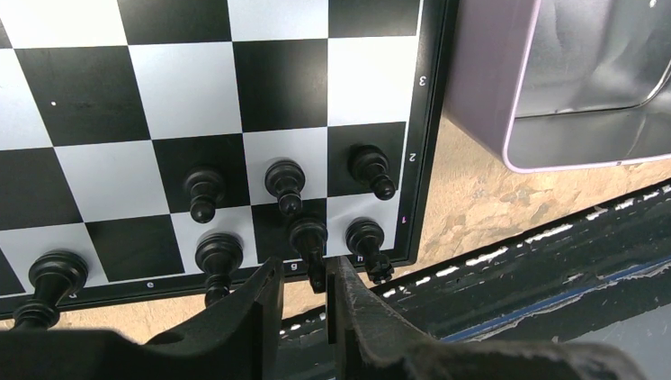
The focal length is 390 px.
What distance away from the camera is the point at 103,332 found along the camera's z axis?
3.3cm

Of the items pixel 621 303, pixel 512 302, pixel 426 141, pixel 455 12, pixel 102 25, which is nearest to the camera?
pixel 102 25

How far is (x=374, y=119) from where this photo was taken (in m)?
0.150

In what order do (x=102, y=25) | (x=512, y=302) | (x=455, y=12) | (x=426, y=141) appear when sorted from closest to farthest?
(x=102, y=25), (x=455, y=12), (x=426, y=141), (x=512, y=302)

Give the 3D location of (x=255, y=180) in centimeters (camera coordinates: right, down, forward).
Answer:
(-3.1, -0.4, 15.2)

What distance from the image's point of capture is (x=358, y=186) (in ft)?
0.538

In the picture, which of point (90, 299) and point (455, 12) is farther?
point (90, 299)

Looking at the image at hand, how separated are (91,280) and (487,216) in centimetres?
19.4

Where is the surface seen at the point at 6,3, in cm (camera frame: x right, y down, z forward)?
(-9.2, -5.2, 10.7)

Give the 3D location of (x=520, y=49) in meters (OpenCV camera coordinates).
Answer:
(0.053, -0.040, 0.112)

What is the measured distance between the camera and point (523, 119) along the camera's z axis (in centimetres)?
18.0

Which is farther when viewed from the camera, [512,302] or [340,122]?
[512,302]

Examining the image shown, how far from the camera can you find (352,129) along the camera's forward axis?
5.89 inches

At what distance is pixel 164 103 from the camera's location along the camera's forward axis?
0.130m

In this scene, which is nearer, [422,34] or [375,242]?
[422,34]

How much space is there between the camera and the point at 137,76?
0.124 meters

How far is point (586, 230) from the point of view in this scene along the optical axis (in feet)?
0.753

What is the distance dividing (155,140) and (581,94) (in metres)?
0.185

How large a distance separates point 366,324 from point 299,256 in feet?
0.317

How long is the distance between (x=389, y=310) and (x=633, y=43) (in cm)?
17.1

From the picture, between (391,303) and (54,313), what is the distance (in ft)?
0.535

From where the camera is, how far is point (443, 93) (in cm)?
15.2

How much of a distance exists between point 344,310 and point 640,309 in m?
0.293
